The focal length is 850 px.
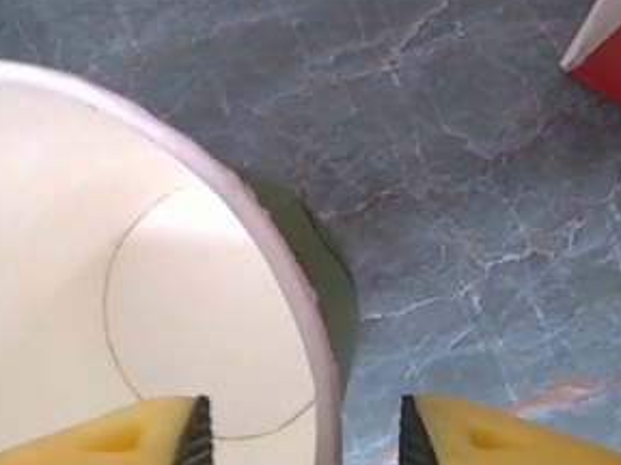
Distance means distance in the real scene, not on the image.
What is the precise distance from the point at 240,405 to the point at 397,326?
1.63 inches

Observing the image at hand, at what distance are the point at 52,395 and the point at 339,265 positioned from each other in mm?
69

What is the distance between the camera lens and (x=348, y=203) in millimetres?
202

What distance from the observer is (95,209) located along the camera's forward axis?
0.185m

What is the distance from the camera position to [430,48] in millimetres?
197

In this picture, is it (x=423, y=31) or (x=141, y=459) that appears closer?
(x=141, y=459)

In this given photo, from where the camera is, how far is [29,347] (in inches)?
7.06

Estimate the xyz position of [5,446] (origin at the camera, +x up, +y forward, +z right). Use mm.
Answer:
(-40, 163, -57)

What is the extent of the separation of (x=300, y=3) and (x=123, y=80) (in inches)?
1.95

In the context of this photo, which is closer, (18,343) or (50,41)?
(18,343)

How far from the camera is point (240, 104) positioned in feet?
0.676

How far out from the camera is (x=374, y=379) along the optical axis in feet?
0.667

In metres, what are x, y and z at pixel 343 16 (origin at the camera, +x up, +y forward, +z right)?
(0.053, 0.200, 0.008)

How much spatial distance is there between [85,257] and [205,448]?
11.1cm

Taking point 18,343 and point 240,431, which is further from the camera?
point 240,431

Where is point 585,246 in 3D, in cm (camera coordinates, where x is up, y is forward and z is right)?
(-0.3, 19.2, 6.2)

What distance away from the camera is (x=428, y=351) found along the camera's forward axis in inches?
7.89

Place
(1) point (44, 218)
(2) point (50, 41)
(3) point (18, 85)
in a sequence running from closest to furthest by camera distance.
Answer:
(3) point (18, 85) < (1) point (44, 218) < (2) point (50, 41)

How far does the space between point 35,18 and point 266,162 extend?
7.4 centimetres

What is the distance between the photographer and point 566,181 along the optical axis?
192 mm

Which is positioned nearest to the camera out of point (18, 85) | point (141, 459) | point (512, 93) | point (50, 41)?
point (141, 459)

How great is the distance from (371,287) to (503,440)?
120 millimetres

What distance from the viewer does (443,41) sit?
0.196 m
